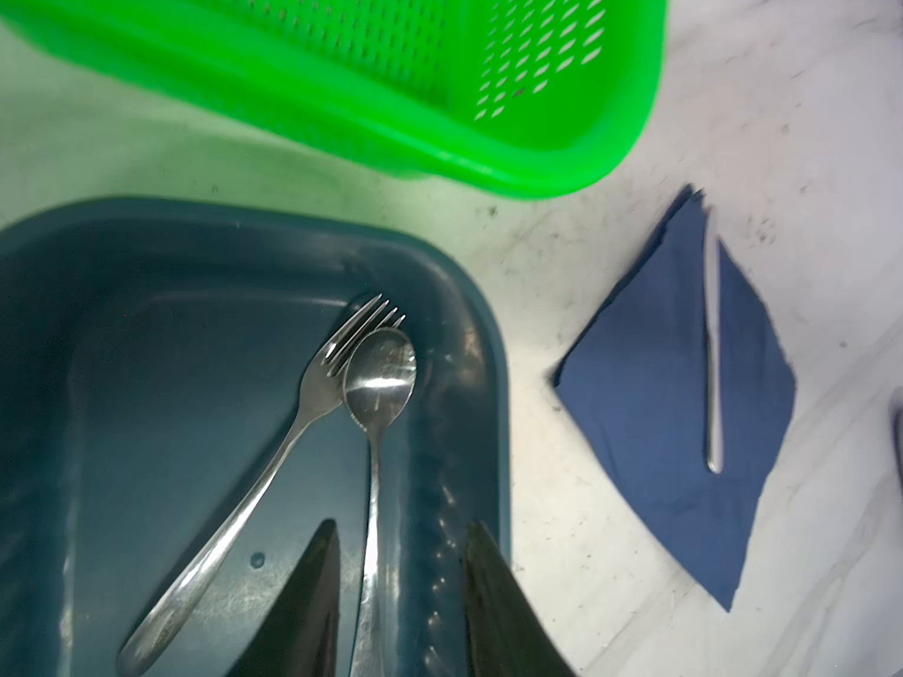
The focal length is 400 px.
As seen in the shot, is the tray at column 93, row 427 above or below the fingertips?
Above
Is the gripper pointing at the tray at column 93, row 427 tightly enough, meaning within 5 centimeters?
No
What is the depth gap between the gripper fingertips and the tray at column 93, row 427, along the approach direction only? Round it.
Approximately 2 inches
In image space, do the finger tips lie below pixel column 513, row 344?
Yes
